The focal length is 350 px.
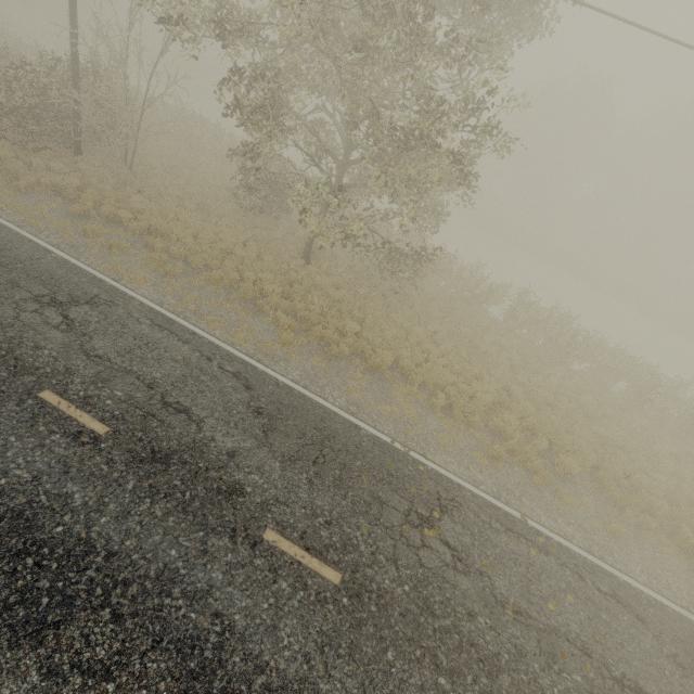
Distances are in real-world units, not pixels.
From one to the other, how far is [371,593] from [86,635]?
13.3 ft

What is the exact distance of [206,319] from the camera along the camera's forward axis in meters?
10.2

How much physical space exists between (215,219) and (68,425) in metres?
11.9

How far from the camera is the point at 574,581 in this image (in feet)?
24.8

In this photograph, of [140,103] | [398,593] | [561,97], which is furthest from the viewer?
[561,97]

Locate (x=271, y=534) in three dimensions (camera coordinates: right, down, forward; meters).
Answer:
(-1.32, 3.27, 6.07)

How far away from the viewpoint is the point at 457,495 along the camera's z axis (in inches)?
327

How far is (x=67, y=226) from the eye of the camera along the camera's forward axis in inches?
448

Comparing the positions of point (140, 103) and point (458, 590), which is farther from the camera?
point (140, 103)

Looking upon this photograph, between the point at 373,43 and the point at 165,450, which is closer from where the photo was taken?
the point at 165,450

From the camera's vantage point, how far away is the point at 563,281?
34000mm

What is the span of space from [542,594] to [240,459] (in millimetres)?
6711

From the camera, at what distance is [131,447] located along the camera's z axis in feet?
20.9

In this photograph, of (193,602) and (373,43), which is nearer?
(193,602)

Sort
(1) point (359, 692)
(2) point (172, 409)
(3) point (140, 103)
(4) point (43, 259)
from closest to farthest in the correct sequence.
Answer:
(1) point (359, 692), (2) point (172, 409), (4) point (43, 259), (3) point (140, 103)

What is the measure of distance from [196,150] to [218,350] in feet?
62.3

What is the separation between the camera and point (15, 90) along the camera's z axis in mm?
13281

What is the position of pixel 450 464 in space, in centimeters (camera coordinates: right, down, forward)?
(275, 312, 921)

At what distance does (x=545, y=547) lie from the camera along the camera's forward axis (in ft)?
26.4

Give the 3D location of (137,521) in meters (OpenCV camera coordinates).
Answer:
(-3.34, 2.77, 5.53)

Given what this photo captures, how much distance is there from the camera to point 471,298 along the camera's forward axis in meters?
18.4

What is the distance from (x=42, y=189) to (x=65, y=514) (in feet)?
42.7
